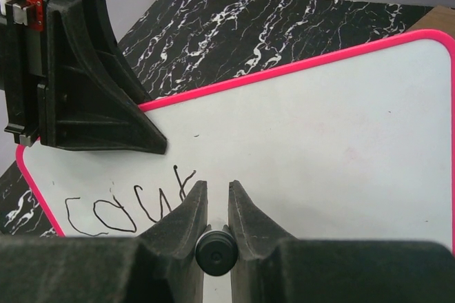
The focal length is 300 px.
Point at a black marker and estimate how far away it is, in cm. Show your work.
Pixel: (216, 248)
Edges: (205, 229), (226, 273)
Span in the image = √((226 - 205)² + (273 - 229)²) = 49 px
Real span ≈ 1.6 cm
Depth = focal length × real span / span in the image = 300 × 1.6 / 49 = 9.8 cm
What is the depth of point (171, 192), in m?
0.253
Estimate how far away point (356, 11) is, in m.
0.559
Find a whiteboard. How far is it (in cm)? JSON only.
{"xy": [329, 129], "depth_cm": 21.9}
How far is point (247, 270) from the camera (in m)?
0.062
